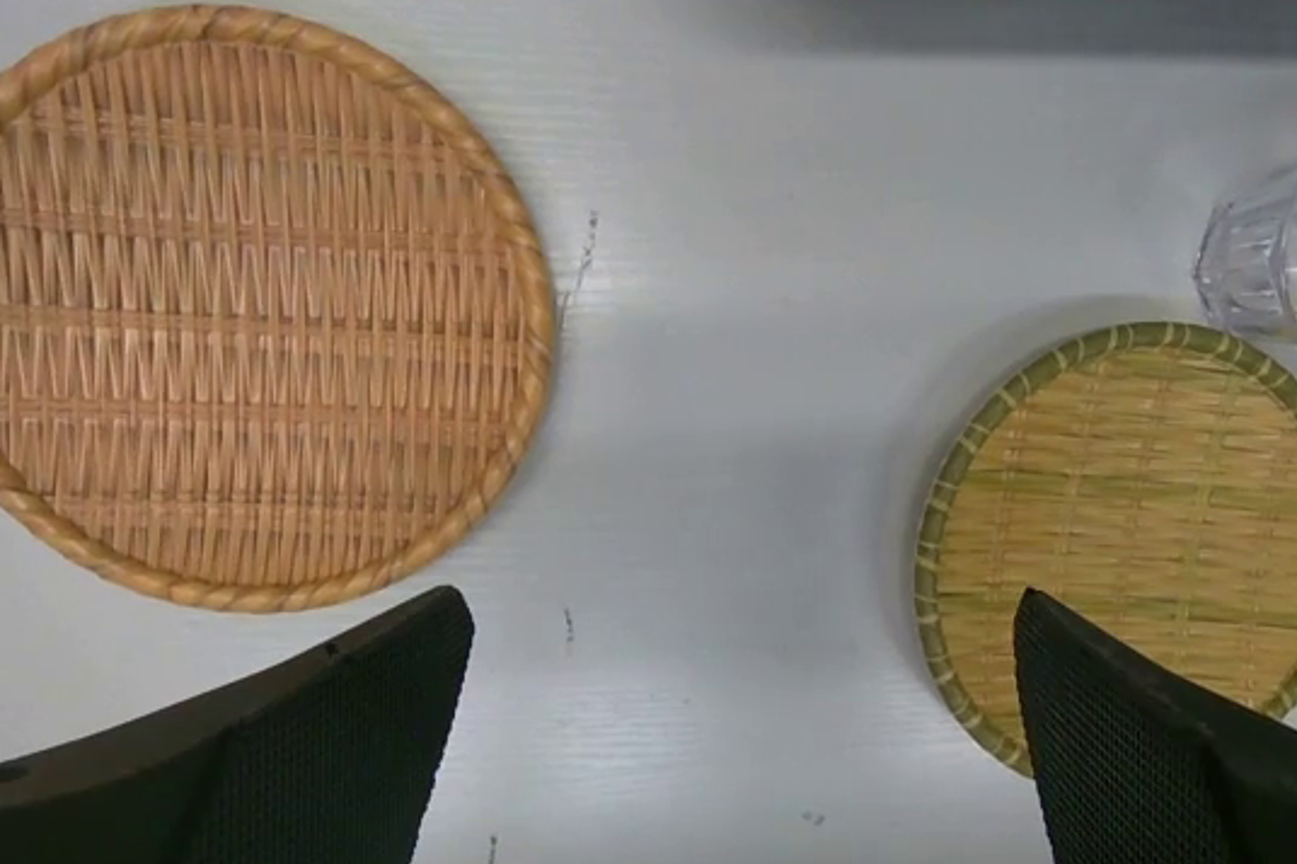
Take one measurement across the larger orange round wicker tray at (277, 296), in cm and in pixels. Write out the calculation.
Physical span: about 17.6 cm
Edges: (277, 15), (277, 608)
Span in pixels = 608 - 15 = 593 px
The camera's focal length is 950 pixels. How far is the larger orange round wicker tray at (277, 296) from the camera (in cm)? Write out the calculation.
Depth = focal length * physical span / span in pixels = 950 * 17.6 / 593 = 28.2 cm
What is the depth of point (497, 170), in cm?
28.7
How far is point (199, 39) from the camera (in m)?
0.269
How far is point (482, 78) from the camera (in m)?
0.301
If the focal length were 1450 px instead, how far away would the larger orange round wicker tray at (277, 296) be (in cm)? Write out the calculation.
Depth = focal length * physical span / span in pixels = 1450 * 17.6 / 593 = 43.0 cm
